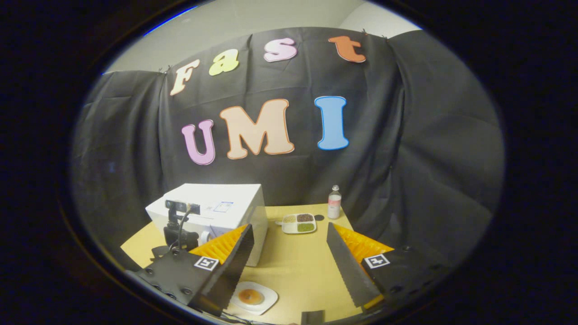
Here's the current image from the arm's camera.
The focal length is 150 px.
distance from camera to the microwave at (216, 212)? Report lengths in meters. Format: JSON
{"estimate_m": 0.370}
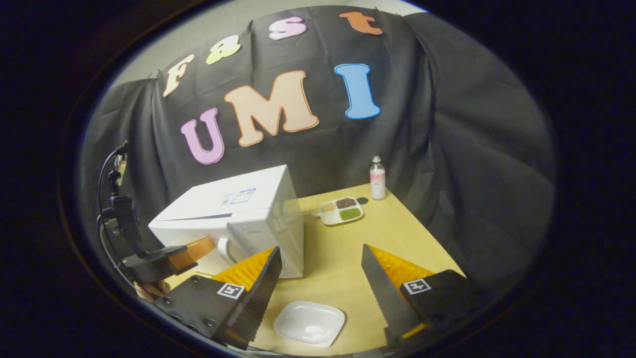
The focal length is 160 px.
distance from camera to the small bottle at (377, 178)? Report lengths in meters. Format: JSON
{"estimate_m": 0.562}
